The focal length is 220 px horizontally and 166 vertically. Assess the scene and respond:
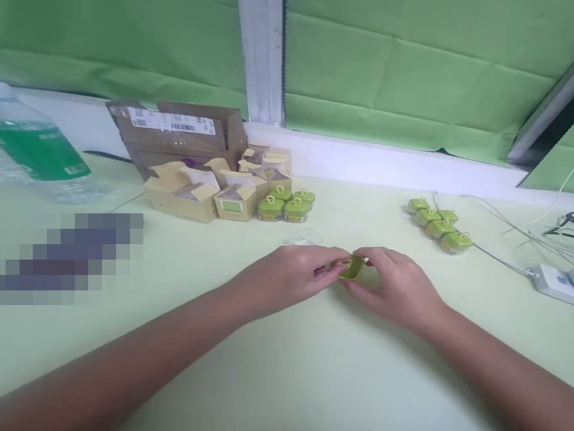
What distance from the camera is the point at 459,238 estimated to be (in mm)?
361

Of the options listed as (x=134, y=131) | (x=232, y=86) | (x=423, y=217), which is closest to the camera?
(x=423, y=217)

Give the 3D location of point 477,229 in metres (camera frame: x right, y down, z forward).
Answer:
(0.467, 0.051, 0.454)

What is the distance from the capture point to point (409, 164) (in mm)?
567

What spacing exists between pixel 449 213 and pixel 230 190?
0.47 meters

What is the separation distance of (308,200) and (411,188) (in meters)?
0.34

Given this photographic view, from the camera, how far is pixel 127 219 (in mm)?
468

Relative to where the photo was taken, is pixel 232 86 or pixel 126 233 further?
pixel 232 86

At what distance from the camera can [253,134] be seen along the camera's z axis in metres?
0.65

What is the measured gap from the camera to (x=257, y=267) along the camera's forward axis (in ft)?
0.85

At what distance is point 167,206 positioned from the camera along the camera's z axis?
1.610 feet

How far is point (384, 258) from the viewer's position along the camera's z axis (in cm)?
25.0

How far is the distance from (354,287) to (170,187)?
36.6 cm

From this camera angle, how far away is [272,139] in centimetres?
63.6

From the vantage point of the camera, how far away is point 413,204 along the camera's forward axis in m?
0.49

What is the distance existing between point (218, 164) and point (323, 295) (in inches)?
13.89

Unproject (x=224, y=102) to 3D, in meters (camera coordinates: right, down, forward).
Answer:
(-0.154, -0.387, 0.635)

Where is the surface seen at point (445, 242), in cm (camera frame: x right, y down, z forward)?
(30.6, 7.6, 38.0)

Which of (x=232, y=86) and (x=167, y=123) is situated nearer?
(x=167, y=123)

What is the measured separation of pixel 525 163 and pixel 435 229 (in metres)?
0.53

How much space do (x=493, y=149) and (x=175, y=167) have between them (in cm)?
86.7

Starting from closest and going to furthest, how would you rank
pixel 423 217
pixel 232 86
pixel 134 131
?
pixel 423 217, pixel 134 131, pixel 232 86
